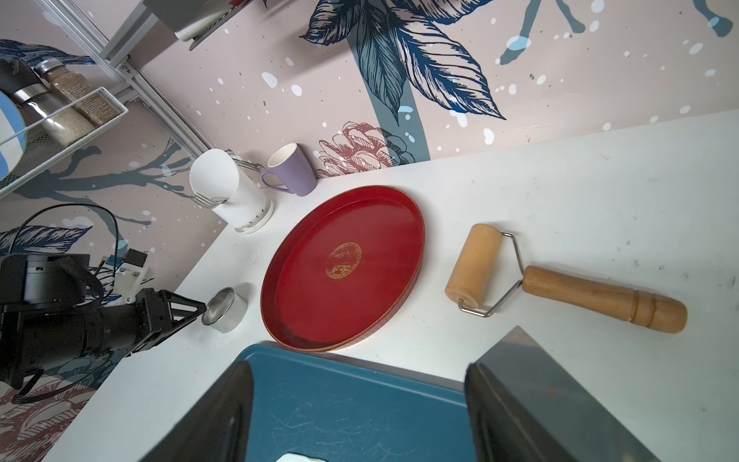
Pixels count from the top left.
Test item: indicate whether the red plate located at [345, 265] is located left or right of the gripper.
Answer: left
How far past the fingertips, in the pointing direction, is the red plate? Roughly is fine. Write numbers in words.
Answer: thirty centimetres
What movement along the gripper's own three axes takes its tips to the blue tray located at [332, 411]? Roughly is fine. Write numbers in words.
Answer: five centimetres to the left, twenty-two centimetres down, twelve centimetres forward
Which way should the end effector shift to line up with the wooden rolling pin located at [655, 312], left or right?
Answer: right
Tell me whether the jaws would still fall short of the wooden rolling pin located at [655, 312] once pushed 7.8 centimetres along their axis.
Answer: yes
